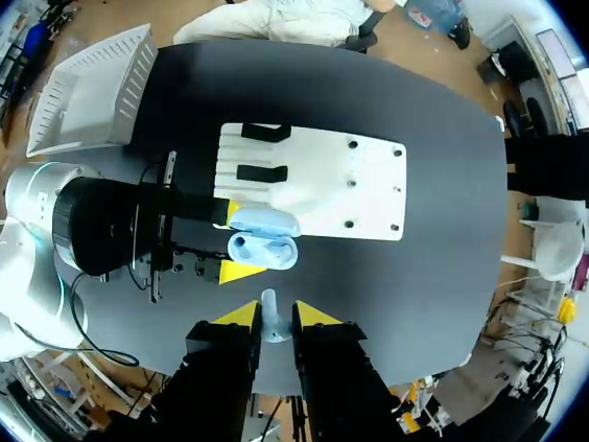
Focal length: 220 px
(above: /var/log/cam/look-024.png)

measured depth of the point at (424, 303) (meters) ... 0.355
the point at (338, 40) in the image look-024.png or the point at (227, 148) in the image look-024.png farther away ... point at (338, 40) in the image look-024.png
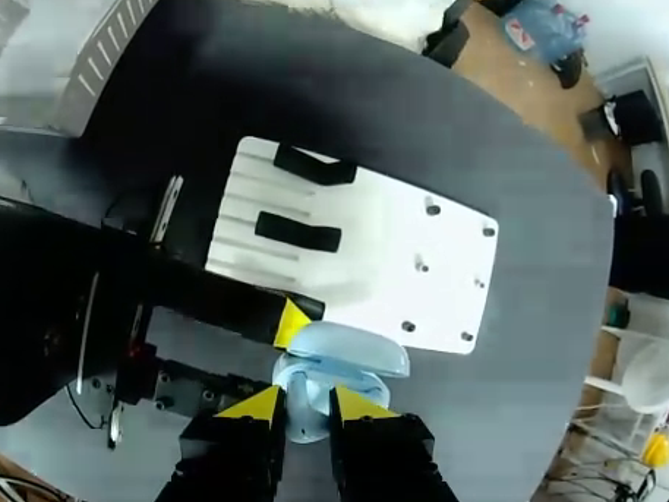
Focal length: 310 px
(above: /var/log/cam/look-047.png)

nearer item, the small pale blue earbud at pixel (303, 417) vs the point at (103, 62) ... small pale blue earbud at pixel (303, 417)
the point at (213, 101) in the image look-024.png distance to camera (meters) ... 0.304
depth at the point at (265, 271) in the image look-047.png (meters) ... 0.267
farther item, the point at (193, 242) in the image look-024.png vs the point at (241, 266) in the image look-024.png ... point at (193, 242) in the image look-024.png
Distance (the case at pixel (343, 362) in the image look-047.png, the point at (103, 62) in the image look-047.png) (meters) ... 0.352
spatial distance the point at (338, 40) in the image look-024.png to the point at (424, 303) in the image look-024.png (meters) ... 0.790
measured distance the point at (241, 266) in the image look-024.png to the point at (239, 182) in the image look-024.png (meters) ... 0.173
